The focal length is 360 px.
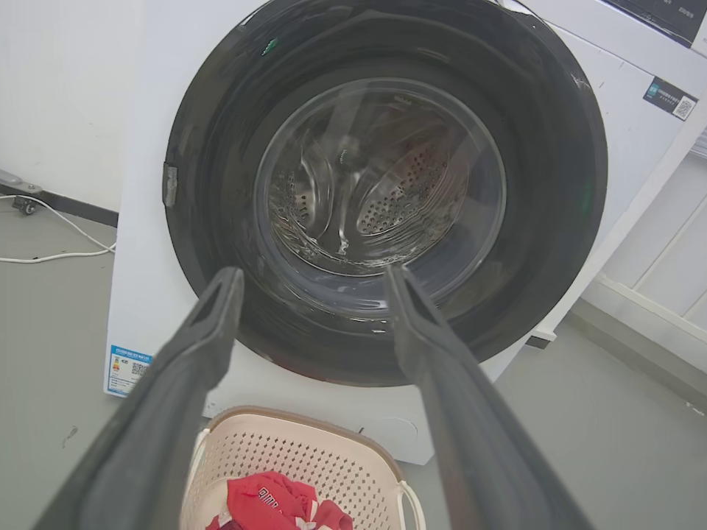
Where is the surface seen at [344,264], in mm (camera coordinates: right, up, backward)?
(-16, 0, -548)

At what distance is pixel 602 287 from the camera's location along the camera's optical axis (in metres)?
1.813

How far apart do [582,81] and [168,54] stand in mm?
414

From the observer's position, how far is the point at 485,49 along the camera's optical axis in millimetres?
344

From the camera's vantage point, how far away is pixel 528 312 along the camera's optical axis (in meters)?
0.479

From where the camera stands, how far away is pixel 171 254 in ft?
1.528

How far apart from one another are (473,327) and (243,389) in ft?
1.229

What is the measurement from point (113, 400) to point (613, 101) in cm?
85.3

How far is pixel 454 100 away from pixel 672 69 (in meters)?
0.251

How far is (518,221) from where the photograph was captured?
0.442m

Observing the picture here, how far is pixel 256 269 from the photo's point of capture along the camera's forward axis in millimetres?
471

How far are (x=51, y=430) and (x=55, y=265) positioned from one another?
1.562 ft

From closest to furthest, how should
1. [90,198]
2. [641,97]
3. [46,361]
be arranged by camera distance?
[641,97], [46,361], [90,198]

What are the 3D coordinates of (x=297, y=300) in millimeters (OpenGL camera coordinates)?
(-79, -50, -502)

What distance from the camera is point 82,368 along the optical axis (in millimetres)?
633

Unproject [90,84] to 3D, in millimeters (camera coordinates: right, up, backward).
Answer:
(-679, 469, -850)

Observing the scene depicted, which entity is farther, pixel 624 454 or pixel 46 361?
pixel 624 454

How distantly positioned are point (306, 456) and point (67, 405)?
0.416m

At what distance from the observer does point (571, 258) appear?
44.3 centimetres

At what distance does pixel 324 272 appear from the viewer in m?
0.547

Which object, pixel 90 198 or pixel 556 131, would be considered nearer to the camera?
pixel 556 131

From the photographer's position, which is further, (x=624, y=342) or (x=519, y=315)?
(x=624, y=342)

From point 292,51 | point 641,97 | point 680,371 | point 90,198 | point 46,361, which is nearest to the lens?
point 292,51
